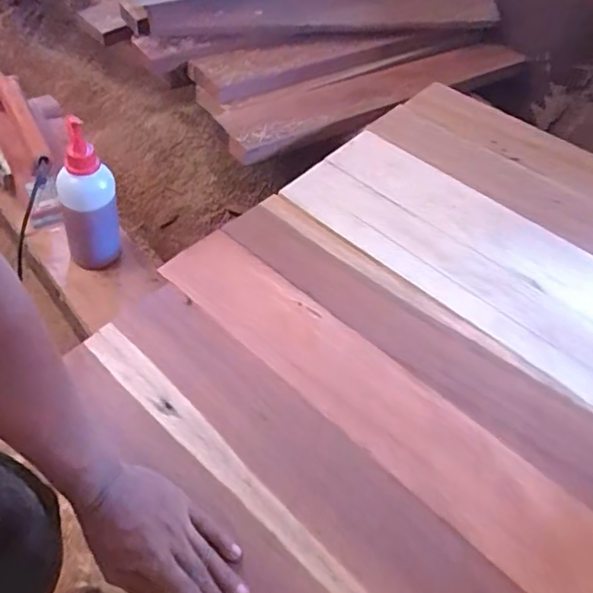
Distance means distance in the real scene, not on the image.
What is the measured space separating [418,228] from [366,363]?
0.240m

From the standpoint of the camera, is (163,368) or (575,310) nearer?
(163,368)

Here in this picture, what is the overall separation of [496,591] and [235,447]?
0.272 meters

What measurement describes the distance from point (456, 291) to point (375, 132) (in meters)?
0.357

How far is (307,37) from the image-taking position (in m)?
1.093

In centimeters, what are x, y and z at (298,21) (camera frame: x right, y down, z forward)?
(0.3, -54.8, 106.5)

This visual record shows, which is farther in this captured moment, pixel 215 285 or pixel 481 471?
pixel 215 285

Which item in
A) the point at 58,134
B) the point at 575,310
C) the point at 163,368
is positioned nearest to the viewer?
the point at 163,368

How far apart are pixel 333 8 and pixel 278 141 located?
1.263 feet

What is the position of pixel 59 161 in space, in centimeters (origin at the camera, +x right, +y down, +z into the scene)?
(-37.0, -21.2, 85.3)

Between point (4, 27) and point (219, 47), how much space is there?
1.279 meters

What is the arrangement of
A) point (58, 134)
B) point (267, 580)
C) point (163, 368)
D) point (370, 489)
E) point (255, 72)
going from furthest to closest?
point (255, 72), point (58, 134), point (163, 368), point (370, 489), point (267, 580)

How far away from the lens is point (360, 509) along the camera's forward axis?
55.3 cm

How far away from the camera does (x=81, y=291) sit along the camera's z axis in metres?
0.776

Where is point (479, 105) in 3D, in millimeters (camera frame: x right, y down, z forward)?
(324, -340, 963)

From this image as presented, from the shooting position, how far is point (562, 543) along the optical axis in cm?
53.7

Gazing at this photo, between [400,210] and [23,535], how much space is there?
2.174 ft

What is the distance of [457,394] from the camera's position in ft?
2.067

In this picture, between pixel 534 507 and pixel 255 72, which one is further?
pixel 255 72

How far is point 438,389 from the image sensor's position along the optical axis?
2.081ft

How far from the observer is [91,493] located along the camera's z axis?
1.554 feet

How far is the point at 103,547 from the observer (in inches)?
19.21

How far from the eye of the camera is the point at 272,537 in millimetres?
534
